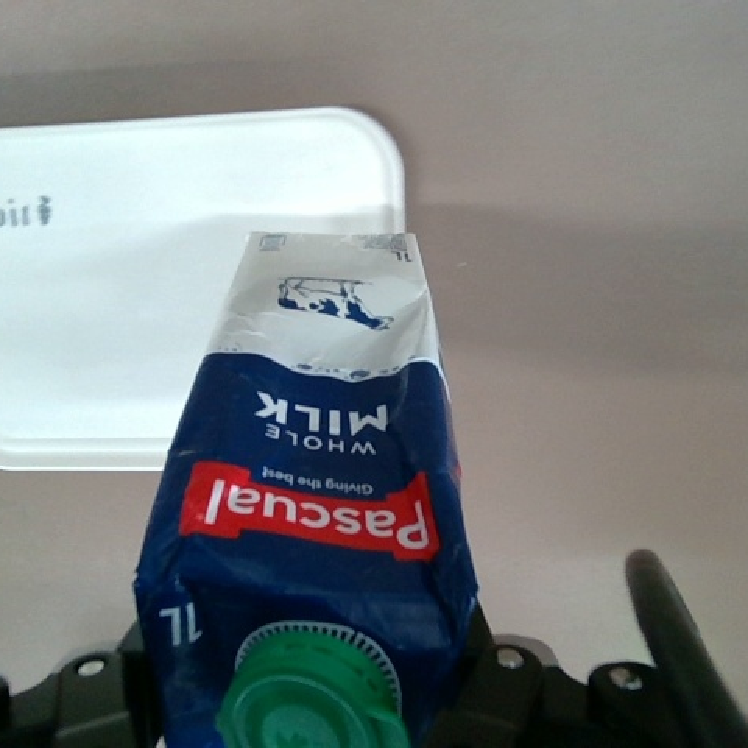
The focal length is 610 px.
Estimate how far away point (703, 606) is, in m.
0.46
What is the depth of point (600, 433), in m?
0.38
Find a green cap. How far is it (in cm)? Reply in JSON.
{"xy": [309, 706], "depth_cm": 11.0}
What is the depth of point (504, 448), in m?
0.39
